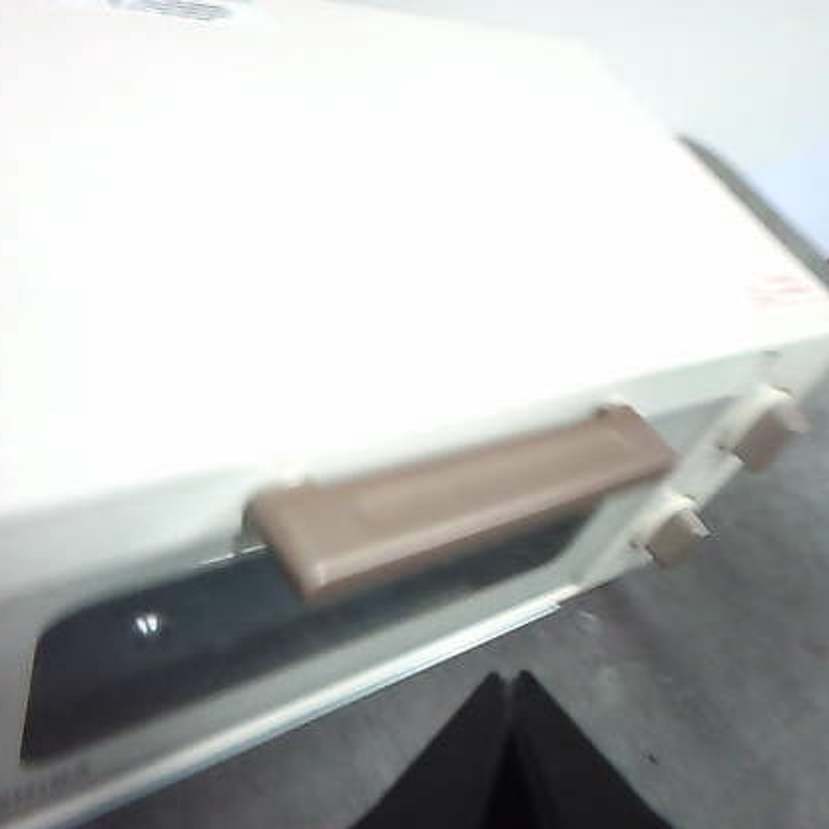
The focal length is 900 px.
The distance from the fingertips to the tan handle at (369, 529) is 10 centimeters.
